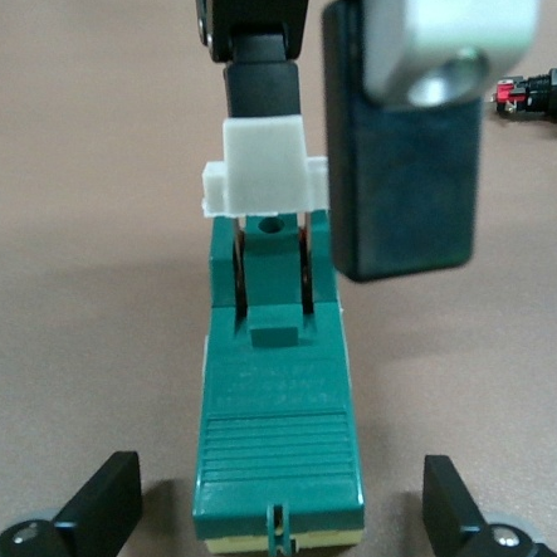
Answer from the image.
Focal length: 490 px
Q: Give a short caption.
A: Green knife switch on a brown surface
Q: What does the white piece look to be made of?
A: plastic
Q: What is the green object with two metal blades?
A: an electrical knife switch
Q: Hey, is the dark-green block at pixel [278, 419] within 0.1 metres of your fingertips right now? (Y/N)
A: Y
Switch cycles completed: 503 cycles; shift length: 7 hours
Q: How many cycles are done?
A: 503 cycles have been completed.
